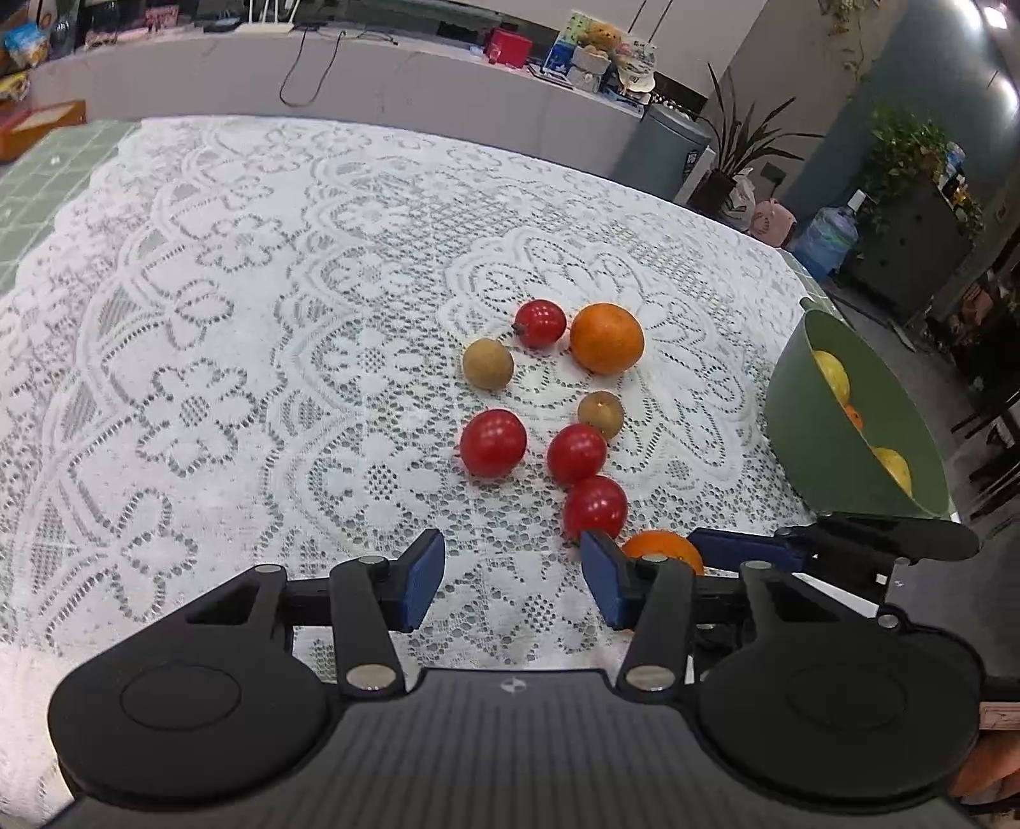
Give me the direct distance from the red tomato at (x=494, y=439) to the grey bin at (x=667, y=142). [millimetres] ~1626 mm
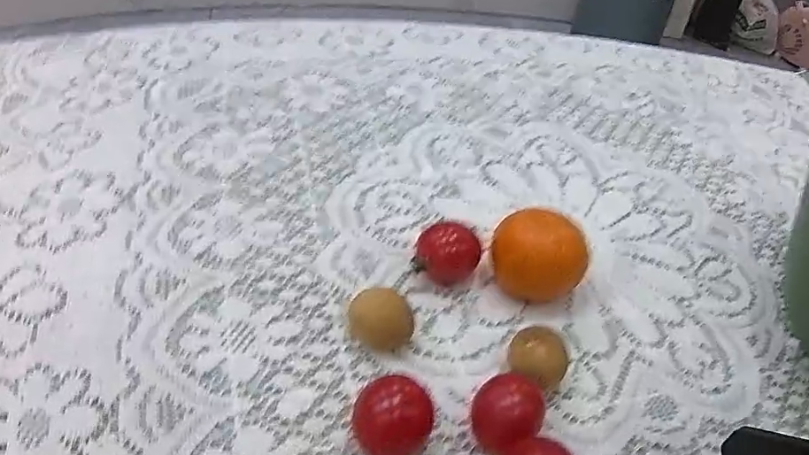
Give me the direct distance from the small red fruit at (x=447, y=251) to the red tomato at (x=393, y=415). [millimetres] ~99 mm
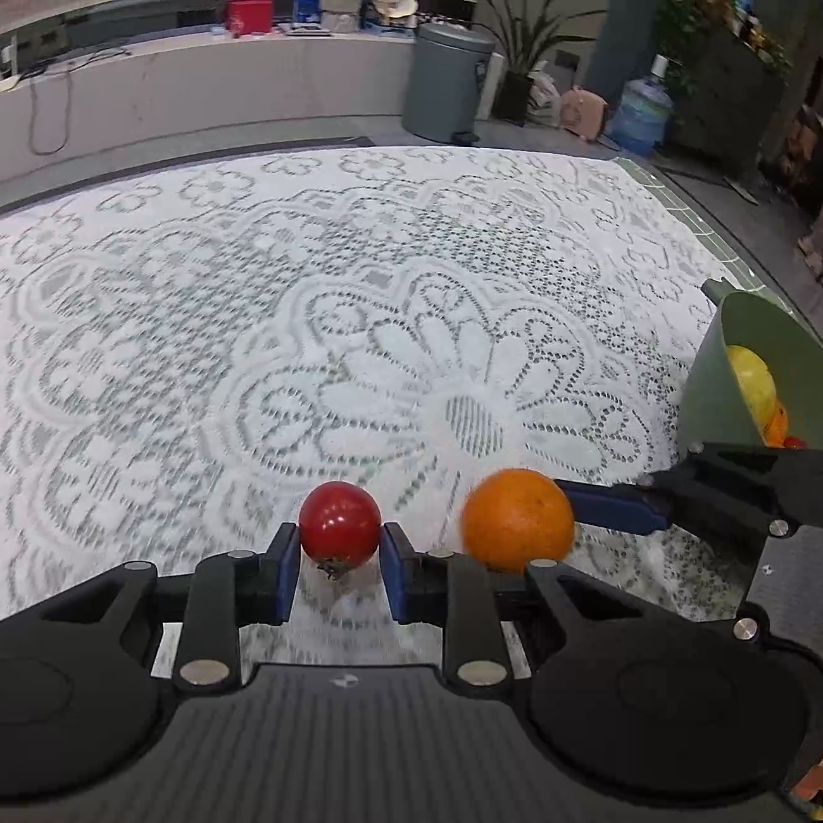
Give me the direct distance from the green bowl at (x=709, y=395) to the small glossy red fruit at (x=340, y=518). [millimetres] ~192 mm
